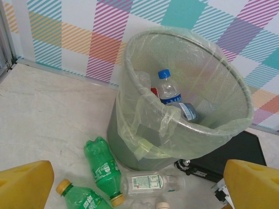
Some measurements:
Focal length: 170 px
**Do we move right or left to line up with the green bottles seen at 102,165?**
Left.

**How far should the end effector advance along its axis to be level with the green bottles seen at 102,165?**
Around 8.7 inches.

